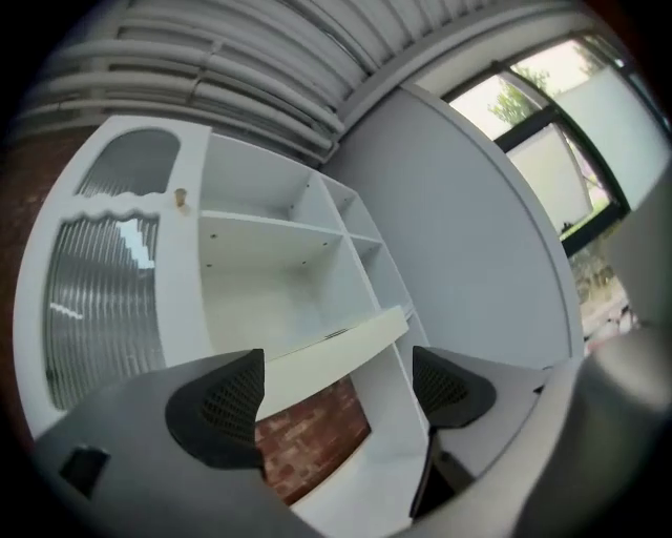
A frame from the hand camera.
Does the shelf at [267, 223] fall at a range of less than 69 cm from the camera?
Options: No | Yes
Yes
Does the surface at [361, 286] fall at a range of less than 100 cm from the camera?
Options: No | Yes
Yes
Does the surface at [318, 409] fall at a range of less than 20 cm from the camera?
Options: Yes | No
No
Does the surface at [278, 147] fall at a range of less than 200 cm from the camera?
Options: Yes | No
Yes
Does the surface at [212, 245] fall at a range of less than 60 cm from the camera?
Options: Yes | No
Yes
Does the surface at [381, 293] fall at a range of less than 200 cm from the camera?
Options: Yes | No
Yes
